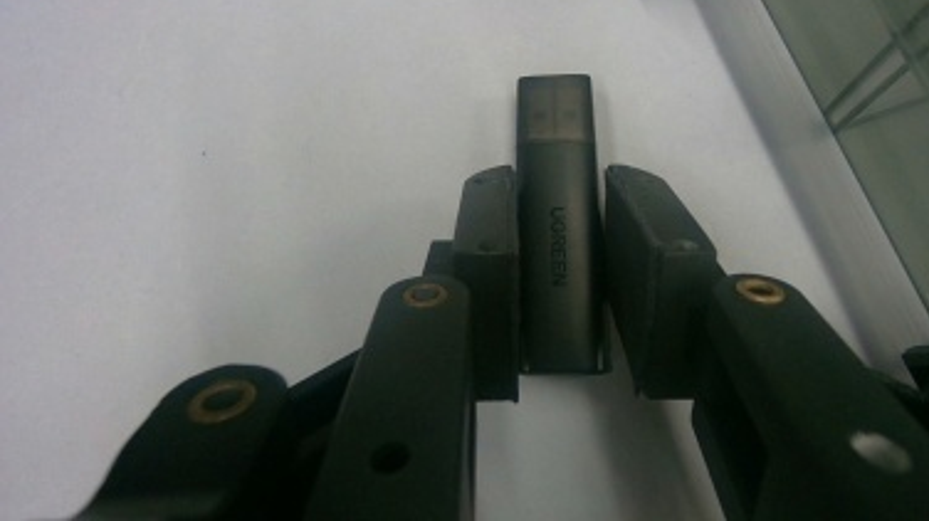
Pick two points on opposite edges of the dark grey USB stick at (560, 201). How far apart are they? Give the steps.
True span ≈ 5.7 cm
Endpoints: (556, 74), (566, 373)
Span in the image = sqrt((566 - 556)^2 + (373 - 74)^2) = 299 px
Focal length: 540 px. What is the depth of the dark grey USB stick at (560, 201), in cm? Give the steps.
Distance from the camera = focal length * true span / span in the image = 540 * 5.7 / 299 = 10.3 cm
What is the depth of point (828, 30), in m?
0.100
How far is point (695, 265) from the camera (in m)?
0.073
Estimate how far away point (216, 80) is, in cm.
12.9
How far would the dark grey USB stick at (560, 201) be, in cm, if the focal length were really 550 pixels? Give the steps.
Distance from the camera = focal length * true span / span in the image = 550 * 5.7 / 299 = 10.5 cm
